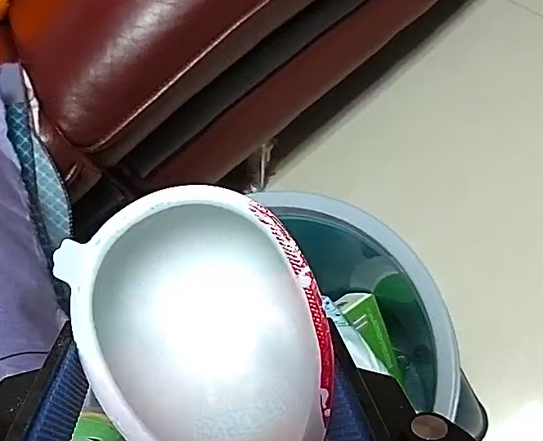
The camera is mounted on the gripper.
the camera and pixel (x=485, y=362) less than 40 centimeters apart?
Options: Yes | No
No
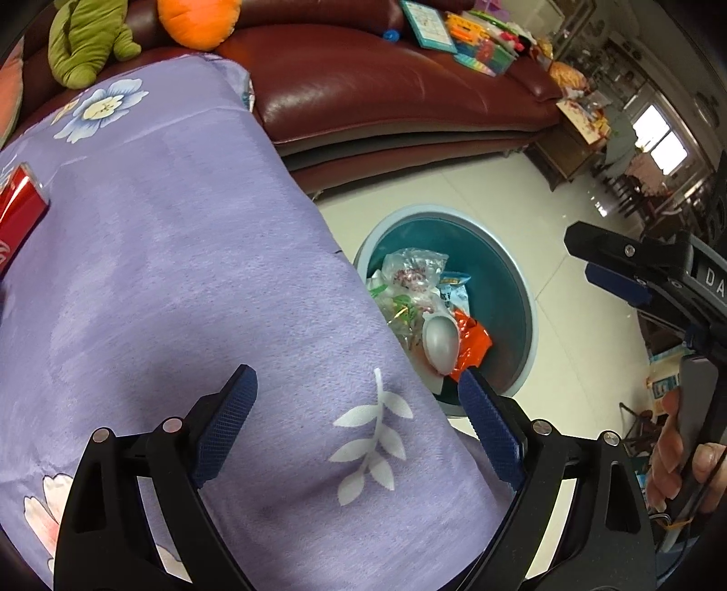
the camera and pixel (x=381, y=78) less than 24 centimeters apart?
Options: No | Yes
No
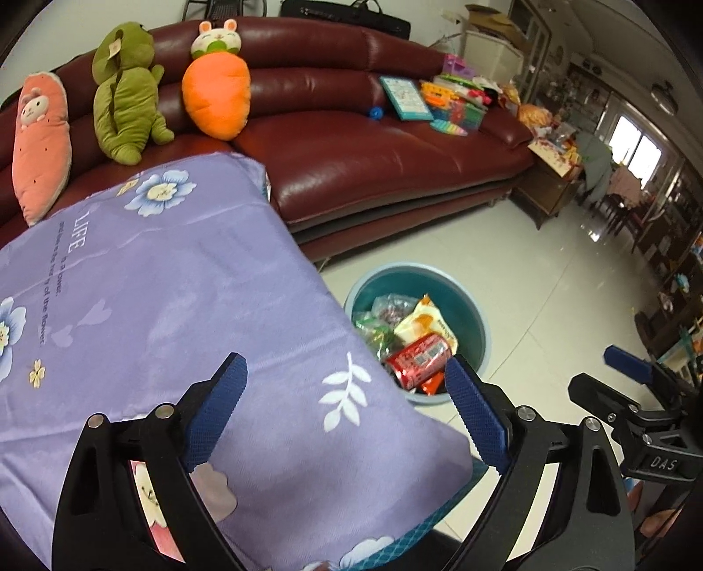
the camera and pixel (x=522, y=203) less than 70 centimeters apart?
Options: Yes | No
No
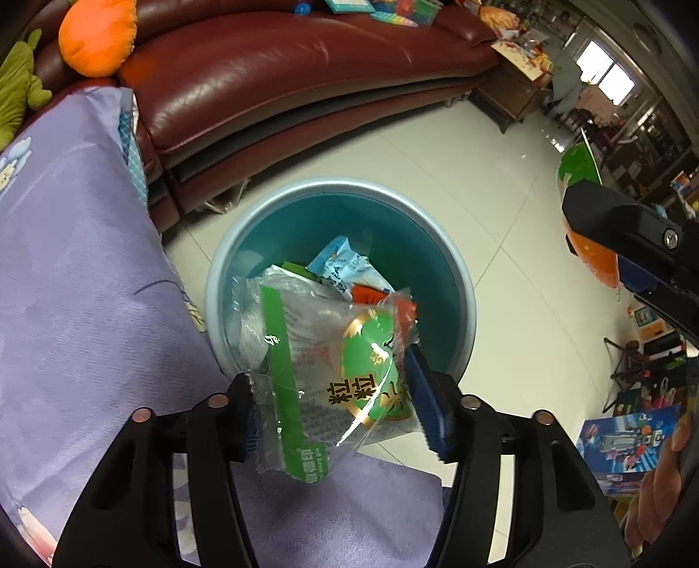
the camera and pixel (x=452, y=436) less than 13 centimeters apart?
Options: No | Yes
Yes
